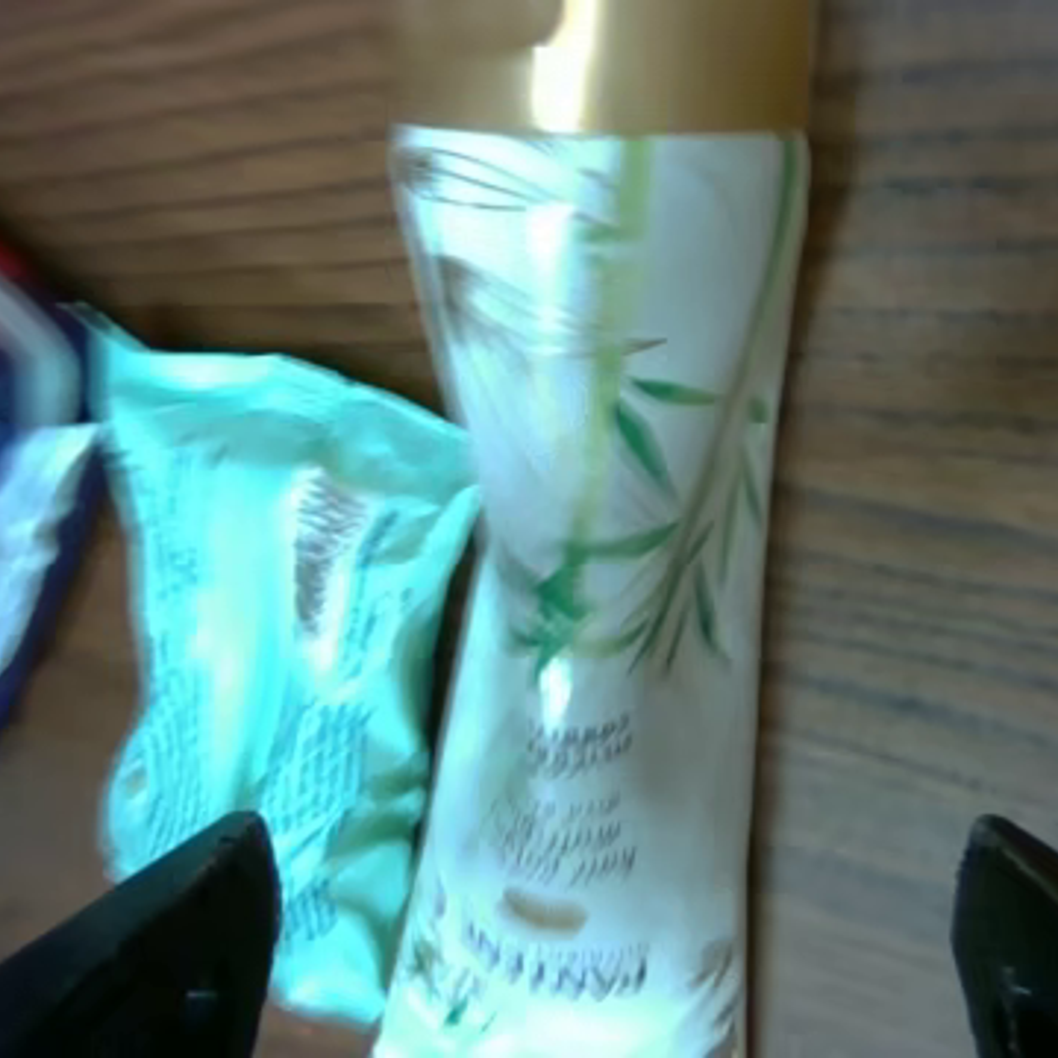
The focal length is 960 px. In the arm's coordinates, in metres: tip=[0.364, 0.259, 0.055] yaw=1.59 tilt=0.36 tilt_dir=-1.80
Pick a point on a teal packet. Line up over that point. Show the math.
Teal packet: at (289, 480)
Where the gripper would land: (710, 691)
Gap right in the image ≈ -0.070 m
Gap up in the image ≈ 0.021 m
Image right, in the arm's axes = (cos(yaw), sin(yaw)) = (cos(1.59), sin(1.59)) = (-0.019, 1.000)
Image up, in the arm's axes = (-sin(yaw), cos(yaw)) = (-1.000, -0.019)
Move = gap right * image right + gap up * image up = -0.070 * (-0.019, 1.000) + 0.021 * (-1.000, -0.019) = (-0.020, -0.070) m
New position = tip + move = (0.364, 0.259) + (-0.020, -0.070) = (0.344, 0.189) m
Length of the move = sqrt((-0.020)^2 + (-0.070)^2) = 0.073 m
Lined up to begin with (within 0.02 m)? 0.073 >= 0.02, so no
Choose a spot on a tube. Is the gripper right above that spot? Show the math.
Tube: at (598, 157)
Where the gripper would land: (710, 691)
Gap right in the image ≈ -0.010 m
Gap up in the image ≈ 0.068 m
Image right, in the arm's axes = (cos(yaw), sin(yaw)) = (cos(1.59), sin(1.59)) = (-0.019, 1.000)
Image up, in the arm's axes = (-sin(yaw), cos(yaw)) = (-1.000, -0.019)
Move = gap right * image right + gap up * image up = -0.010 * (-0.019, 1.000) + 0.068 * (-1.000, -0.019) = (-0.068, -0.011) m
New position = tip + move = (0.364, 0.259) + (-0.068, -0.011) = (0.296, 0.248) m
Length of the move = sqrt((-0.068)^2 + (-0.011)^2) = 0.069 m
Lined up (within 0.02 m)? 0.069 >= 0.02, so no
